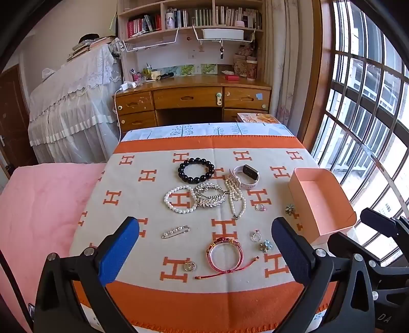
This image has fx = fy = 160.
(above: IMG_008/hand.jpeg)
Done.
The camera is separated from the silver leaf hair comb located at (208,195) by 0.339 meters.
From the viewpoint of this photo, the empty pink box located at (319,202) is 0.299 meters away.
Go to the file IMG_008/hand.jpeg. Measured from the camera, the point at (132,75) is 1.144 meters away.
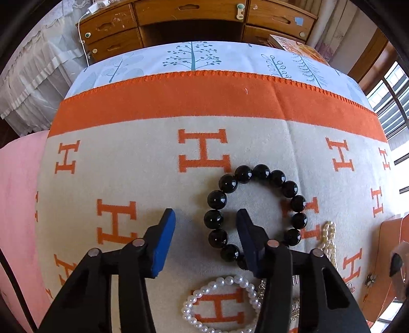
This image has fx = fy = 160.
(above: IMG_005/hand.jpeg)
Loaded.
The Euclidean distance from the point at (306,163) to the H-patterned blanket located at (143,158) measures 0.154 meters.
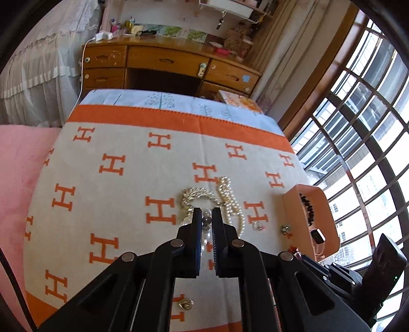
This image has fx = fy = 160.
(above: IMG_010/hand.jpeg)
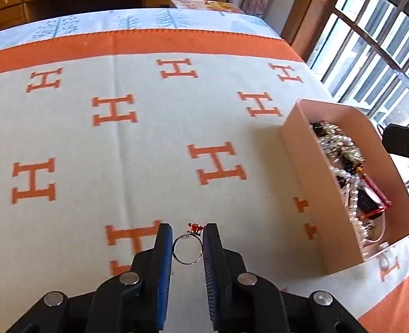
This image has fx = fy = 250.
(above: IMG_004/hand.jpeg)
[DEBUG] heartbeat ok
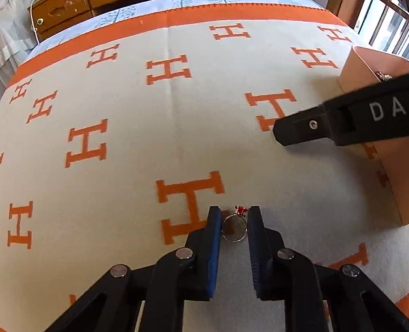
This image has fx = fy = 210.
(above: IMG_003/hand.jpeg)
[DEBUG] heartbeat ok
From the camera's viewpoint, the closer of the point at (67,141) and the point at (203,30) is the point at (67,141).
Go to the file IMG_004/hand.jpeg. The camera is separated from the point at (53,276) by 0.147 meters.
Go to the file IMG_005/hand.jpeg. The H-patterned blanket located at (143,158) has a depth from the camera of 0.132 meters.
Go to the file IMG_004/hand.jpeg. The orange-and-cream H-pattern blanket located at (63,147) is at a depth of 0.207 meters.
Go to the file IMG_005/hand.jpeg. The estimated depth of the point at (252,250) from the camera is 0.073 meters.
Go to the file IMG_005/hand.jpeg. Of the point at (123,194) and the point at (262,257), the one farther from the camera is the point at (123,194).
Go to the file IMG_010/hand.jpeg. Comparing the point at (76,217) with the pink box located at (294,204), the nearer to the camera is the point at (76,217).
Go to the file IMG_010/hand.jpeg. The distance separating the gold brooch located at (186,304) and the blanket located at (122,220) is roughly 0.151 meters.
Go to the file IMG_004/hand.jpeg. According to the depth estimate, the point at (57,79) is 0.254 meters from the camera.
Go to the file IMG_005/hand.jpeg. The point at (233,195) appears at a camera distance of 0.123 meters.
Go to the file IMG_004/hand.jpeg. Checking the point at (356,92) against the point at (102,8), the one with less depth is the point at (102,8).
